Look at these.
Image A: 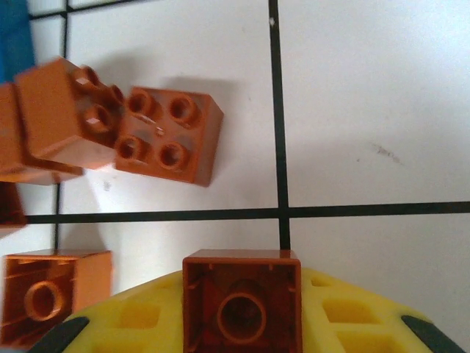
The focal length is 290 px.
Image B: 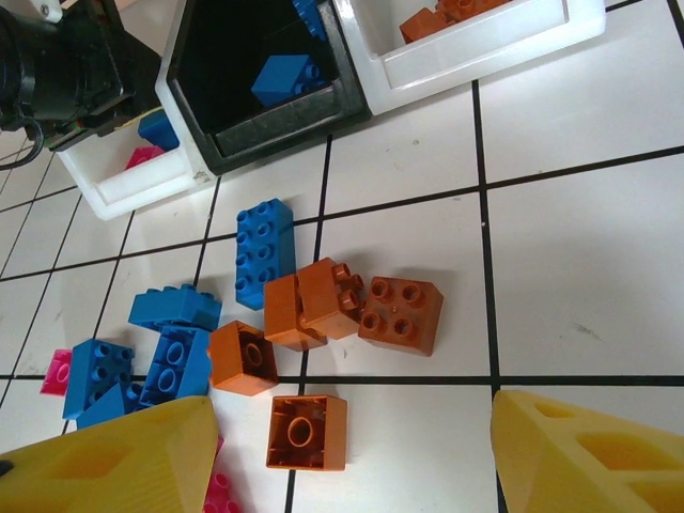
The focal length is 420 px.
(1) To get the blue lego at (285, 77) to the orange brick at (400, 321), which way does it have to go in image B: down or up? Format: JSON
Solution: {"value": "down"}
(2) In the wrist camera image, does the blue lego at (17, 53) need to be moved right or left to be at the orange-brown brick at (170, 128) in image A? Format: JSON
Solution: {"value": "right"}
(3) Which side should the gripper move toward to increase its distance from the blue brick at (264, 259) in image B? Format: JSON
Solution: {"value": "right"}
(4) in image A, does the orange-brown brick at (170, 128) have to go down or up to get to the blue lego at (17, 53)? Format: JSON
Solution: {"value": "up"}
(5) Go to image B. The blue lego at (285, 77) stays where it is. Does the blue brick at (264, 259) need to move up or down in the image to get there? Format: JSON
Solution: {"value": "up"}
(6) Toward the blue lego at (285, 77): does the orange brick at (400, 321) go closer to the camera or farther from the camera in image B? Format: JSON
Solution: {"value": "farther"}
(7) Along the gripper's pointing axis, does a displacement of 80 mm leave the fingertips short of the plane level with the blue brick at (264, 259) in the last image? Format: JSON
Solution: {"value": true}
